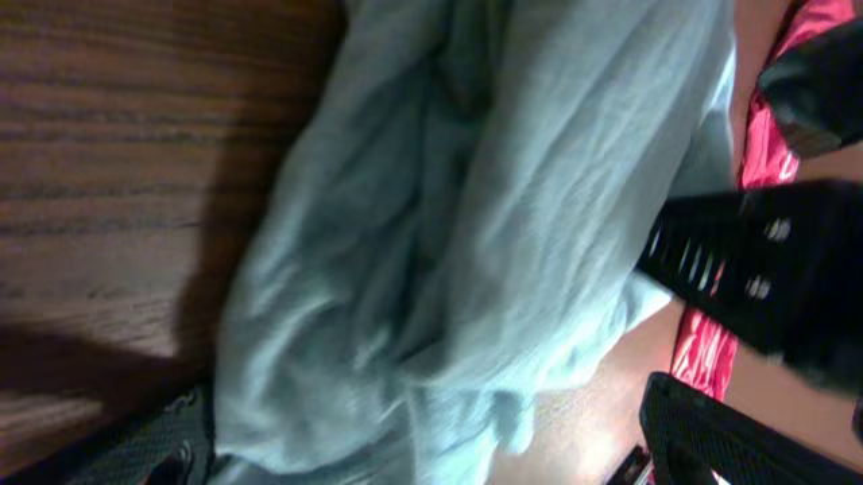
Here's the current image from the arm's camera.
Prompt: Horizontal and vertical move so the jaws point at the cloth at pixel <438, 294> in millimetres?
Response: 2 millimeters to the right, then 12 millimeters up

